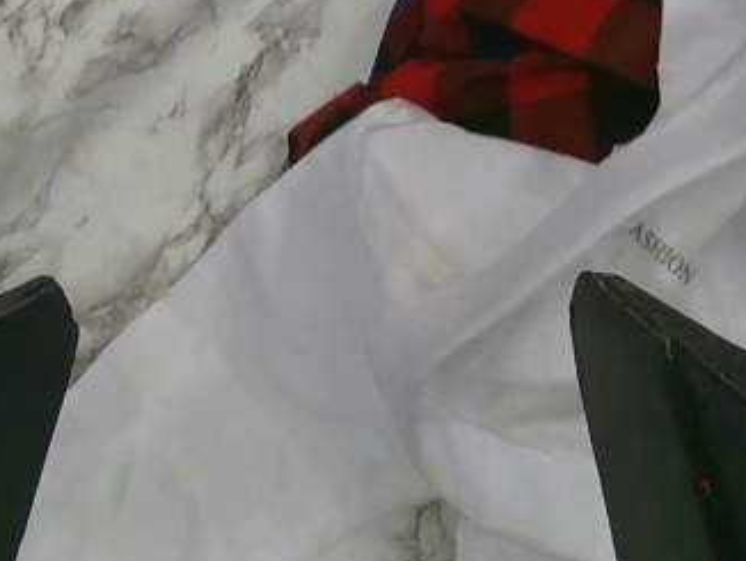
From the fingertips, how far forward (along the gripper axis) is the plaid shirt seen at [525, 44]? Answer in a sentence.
In the gripper's forward direction, the gap from the tips to the plaid shirt seen at [525, 44] measures 22.1 cm.

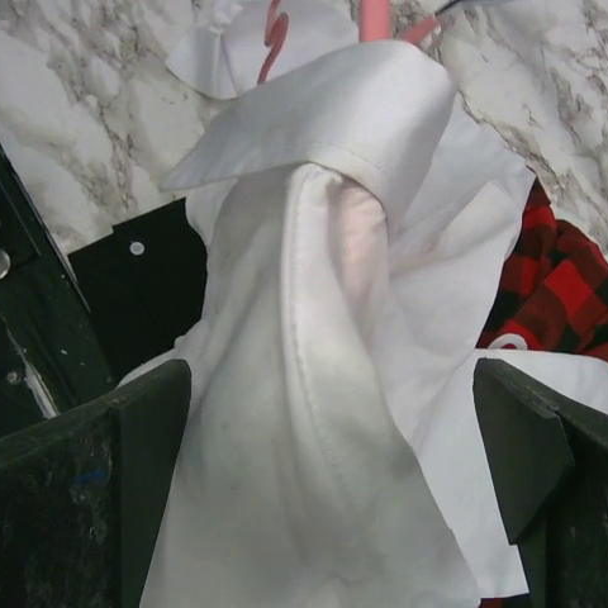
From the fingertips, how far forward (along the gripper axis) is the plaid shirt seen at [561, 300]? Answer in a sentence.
In the gripper's forward direction, the gap from the tips to the plaid shirt seen at [561, 300] measures 15.2 cm.

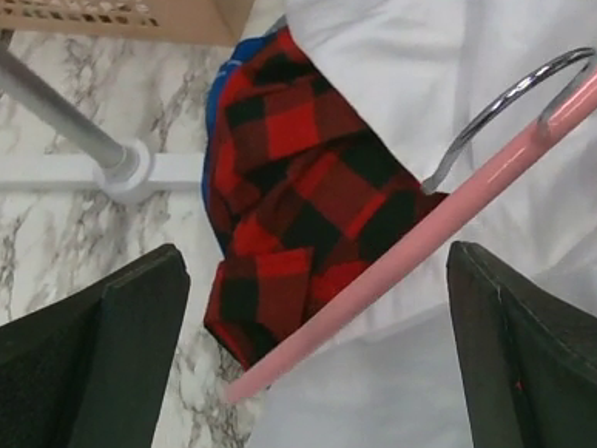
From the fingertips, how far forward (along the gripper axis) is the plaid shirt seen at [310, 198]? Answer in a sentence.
In the gripper's forward direction, the gap from the tips to the plaid shirt seen at [310, 198] measures 17.6 cm.

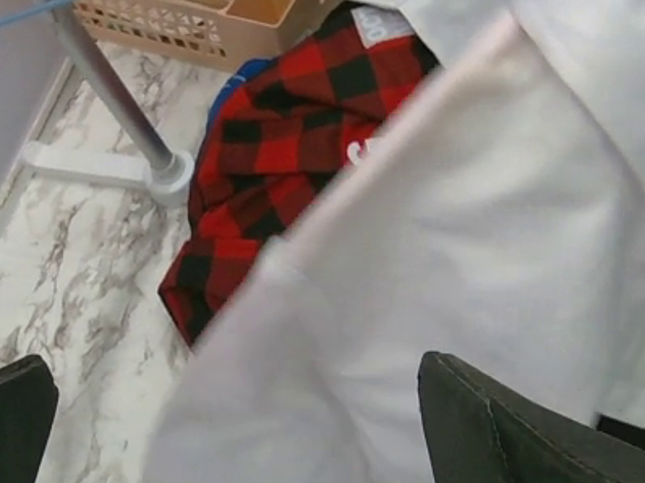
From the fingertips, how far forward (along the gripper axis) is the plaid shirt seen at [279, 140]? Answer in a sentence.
In the gripper's forward direction, the gap from the tips to the plaid shirt seen at [279, 140] measures 34.8 cm.

